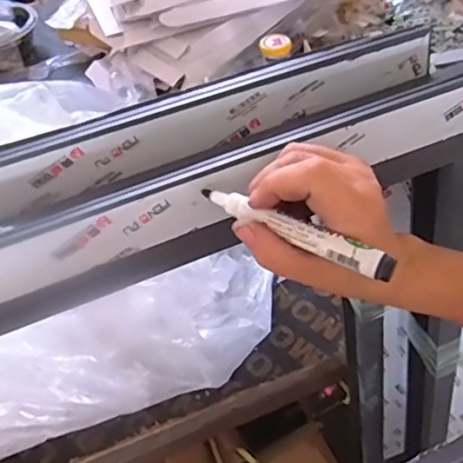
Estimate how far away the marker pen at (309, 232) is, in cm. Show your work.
Edges: (201, 191), (393, 272)
Real size across the line of sight ≈ 12.0 cm
Apparent size = √((393 − 201)² + (272 − 191)²) = 208 px
Focal length ≈ 580 px
Depth = focal length × real size / apparent size = 580 × 12.0 / 208 = 33.5 cm
